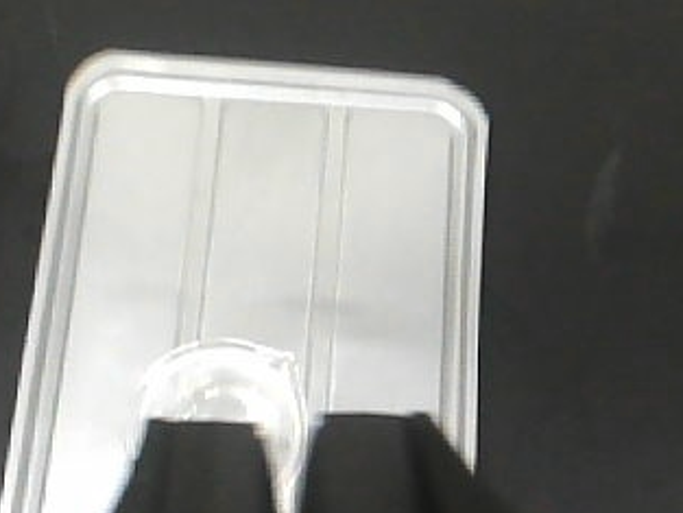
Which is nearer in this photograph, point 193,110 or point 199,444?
point 199,444

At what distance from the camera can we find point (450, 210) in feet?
1.241

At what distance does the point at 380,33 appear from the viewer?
0.395 meters

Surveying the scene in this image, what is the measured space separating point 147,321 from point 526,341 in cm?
12.8

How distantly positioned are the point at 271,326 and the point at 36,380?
0.262 feet

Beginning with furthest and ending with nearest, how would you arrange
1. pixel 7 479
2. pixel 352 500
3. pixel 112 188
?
pixel 112 188
pixel 7 479
pixel 352 500

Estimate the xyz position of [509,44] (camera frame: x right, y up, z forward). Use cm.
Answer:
(6.1, 7.8, 39.6)

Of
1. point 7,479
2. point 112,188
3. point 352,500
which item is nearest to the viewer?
point 352,500

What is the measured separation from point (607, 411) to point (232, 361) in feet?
0.408

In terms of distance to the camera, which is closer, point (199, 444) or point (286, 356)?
point (199, 444)

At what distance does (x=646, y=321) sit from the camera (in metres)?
0.372

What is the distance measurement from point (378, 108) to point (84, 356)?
0.135 m

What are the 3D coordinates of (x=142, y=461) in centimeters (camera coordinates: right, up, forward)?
(-1.8, -1.9, 10.0)

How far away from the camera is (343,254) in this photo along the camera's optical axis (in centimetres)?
37.2

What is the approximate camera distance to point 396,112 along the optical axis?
38.6 centimetres

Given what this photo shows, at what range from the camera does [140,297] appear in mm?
364

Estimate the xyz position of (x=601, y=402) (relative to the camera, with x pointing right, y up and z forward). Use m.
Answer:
(0.085, -0.048, 0.364)

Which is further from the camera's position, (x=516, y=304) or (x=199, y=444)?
(x=516, y=304)

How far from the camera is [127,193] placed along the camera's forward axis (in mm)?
373

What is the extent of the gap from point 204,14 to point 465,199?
0.118 meters

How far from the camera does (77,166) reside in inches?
14.73

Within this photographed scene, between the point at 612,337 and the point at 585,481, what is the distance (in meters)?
0.048

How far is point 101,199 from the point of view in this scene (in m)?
0.372
